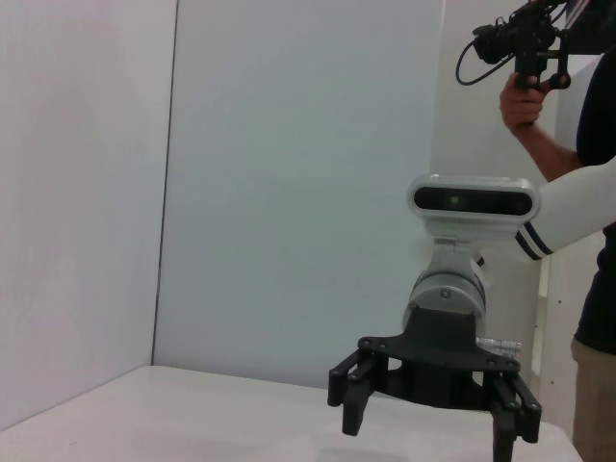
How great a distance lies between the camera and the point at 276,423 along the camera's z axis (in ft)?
2.23

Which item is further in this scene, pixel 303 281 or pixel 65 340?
pixel 303 281

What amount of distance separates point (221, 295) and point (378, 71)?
40.2 centimetres

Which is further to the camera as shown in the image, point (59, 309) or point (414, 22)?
point (414, 22)

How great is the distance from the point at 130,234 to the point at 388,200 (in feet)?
1.20

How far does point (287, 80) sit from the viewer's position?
0.86m

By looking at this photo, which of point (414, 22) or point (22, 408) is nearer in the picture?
point (22, 408)

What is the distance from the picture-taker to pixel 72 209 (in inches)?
26.47

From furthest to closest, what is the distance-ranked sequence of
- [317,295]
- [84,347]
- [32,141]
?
1. [317,295]
2. [84,347]
3. [32,141]

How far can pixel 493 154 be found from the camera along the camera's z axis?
4.997 ft

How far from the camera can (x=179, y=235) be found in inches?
35.21

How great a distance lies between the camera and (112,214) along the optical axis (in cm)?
75.6

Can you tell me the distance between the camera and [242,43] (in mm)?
869

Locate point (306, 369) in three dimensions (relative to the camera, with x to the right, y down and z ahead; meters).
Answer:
(0.007, 0.201, 0.870)

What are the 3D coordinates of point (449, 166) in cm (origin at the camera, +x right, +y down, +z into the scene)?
(38.4, -17.4, 153.4)

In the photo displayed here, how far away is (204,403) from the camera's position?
733 mm

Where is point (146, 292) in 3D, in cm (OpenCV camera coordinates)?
(-22.7, 8.6, 86.4)

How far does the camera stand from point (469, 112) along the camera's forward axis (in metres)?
1.52

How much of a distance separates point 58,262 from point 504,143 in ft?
3.94

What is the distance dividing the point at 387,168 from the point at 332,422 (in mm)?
359

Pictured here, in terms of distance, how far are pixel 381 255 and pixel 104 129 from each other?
411 millimetres

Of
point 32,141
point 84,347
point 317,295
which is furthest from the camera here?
point 317,295

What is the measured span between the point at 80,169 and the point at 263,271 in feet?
1.01
